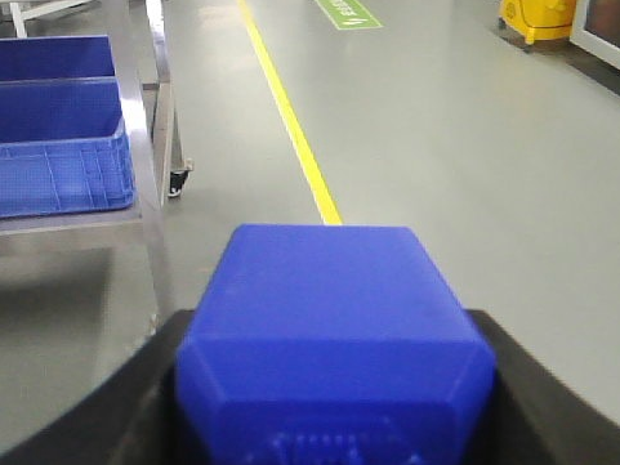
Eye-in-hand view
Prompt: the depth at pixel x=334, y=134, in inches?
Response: 96.0 inches.

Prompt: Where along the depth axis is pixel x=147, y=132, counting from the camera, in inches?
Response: 46.0 inches.

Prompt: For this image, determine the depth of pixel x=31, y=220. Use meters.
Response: 1.281 meters.

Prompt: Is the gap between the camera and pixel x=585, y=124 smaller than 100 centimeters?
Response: Nope.

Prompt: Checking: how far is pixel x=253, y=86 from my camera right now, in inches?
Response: 111.7 inches.

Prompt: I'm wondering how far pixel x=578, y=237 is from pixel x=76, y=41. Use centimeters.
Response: 149.2 centimeters.

